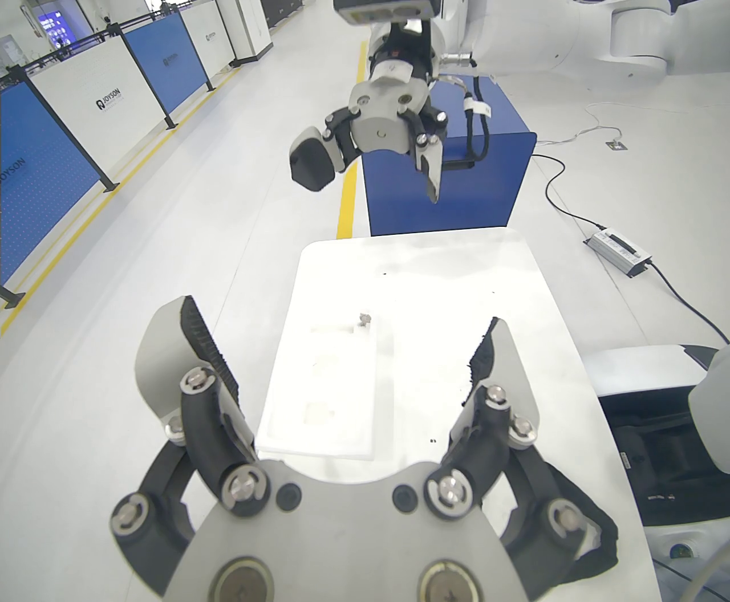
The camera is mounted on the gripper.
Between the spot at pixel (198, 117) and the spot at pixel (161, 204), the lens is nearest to the spot at pixel (161, 204).
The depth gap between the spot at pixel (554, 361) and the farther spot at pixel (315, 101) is 2.65 m.
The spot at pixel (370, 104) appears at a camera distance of 0.24 m.
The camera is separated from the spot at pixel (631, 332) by 1.10 m.
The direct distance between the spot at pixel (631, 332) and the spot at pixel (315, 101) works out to 3.63 m.
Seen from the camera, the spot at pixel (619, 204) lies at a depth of 1.55 m.
